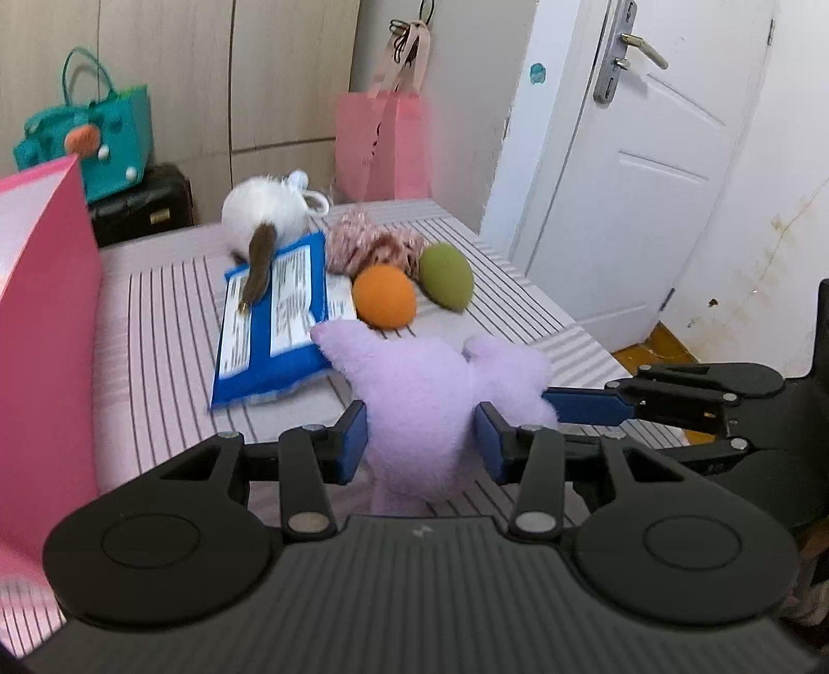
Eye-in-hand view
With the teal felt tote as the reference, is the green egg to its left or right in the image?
right
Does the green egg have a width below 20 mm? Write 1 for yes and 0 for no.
0
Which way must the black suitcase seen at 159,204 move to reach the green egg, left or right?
right
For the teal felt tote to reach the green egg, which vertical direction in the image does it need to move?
down
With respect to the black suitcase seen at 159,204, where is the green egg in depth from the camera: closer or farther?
closer
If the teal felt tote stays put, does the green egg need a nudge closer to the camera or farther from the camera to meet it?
farther
